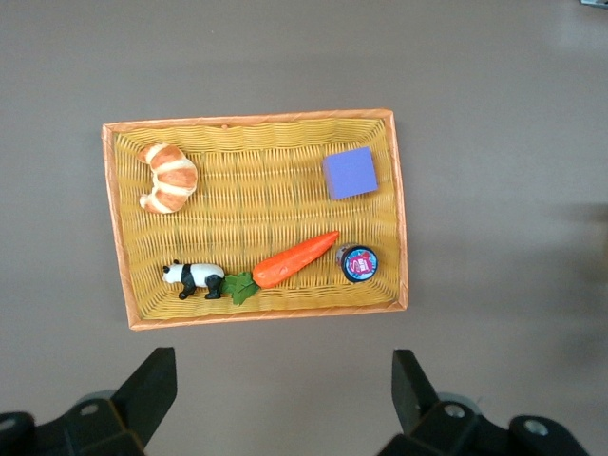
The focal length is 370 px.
Measure the sideways offset of the basket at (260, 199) from the jaws. A rough figure will do. Left by 6 cm.
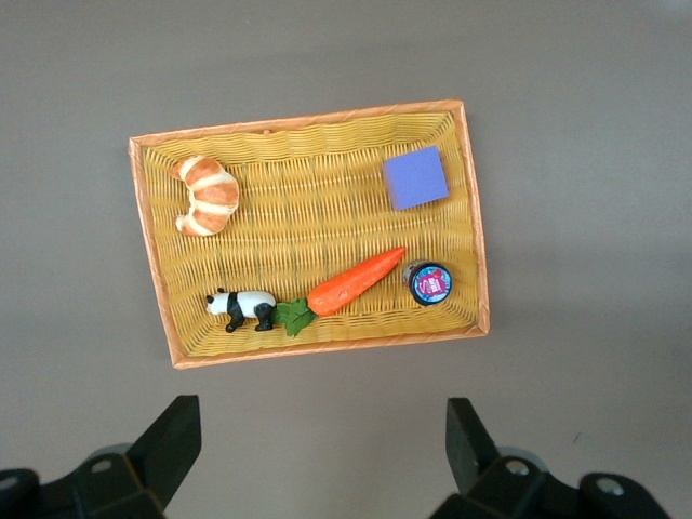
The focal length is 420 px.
Measure the sideways offset of the basket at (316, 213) from the jaws. A rough figure will do. Left by 3 cm.
